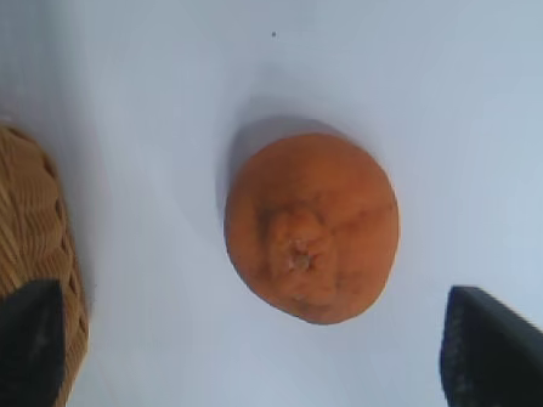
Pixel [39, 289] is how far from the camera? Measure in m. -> 0.110
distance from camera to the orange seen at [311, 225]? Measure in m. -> 0.258
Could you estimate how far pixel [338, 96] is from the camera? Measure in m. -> 0.290
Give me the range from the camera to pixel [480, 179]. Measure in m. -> 0.287
